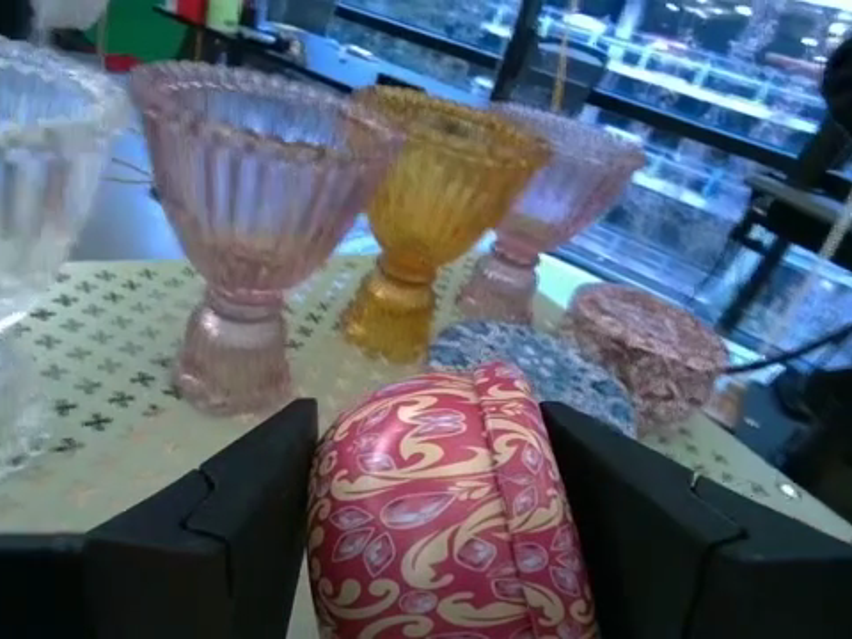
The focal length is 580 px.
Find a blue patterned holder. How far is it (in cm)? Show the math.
Pixel: (570, 382)
Edges: (440, 335), (628, 398)
Span in pixels = sqrt((628 - 440)^2 + (398 - 335)^2) = 198 px
Actual span: about 5.9 cm
Depth = focal length * actual span / span in pixels = 580 * 5.9 / 198 = 17.3 cm
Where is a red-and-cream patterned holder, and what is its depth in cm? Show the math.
Pixel: (444, 544)
Edges: (309, 538), (565, 496)
Span in pixels = sqrt((565 - 309)^2 + (538 - 496)^2) = 259 px
Actual span: about 3.7 cm
Depth = focal length * actual span / span in pixels = 580 * 3.7 / 259 = 8.3 cm
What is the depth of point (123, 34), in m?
4.224
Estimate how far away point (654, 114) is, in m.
2.829
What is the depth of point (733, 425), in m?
0.477
